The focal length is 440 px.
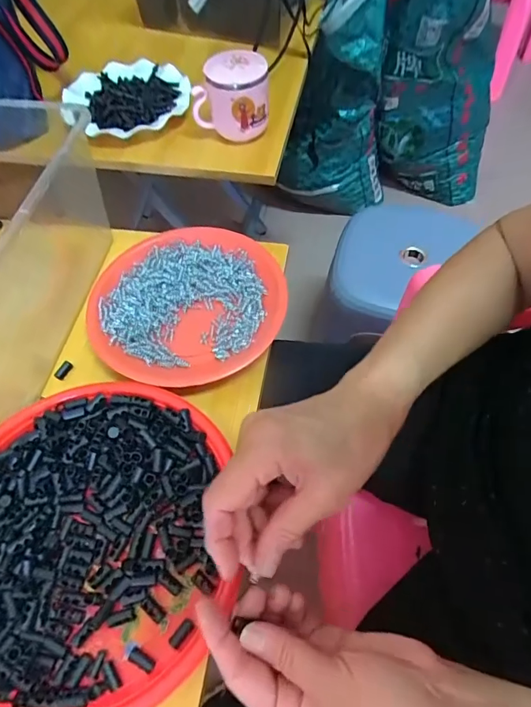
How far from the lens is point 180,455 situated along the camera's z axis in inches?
14.28

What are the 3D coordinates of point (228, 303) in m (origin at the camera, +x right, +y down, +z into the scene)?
(-0.038, -0.052, 0.455)

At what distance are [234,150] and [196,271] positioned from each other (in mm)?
229

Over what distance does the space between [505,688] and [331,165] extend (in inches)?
43.27

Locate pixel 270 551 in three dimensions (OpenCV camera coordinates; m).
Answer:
(0.003, 0.113, 0.251)

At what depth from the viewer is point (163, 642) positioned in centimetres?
30.7

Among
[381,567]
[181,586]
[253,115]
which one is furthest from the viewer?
[253,115]

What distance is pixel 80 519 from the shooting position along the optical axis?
0.35 meters

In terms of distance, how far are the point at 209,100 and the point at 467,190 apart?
0.92 metres

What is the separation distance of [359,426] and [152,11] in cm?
86.5

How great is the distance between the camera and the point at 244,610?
26.8 cm

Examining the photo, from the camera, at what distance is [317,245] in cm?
114.8

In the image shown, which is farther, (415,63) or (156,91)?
(415,63)

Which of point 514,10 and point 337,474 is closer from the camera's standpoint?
point 337,474

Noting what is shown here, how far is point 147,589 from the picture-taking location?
12.63 inches

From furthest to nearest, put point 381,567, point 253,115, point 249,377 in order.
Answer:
point 253,115
point 381,567
point 249,377

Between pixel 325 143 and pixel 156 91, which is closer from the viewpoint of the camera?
pixel 156 91

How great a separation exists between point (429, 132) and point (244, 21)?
0.53m

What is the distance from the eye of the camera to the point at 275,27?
79.6cm

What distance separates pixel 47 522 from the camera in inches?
13.58

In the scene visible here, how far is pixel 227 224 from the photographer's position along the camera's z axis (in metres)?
1.24

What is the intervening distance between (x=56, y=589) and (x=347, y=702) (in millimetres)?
216

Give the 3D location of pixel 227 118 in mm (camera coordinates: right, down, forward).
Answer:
(-50, -310, 578)
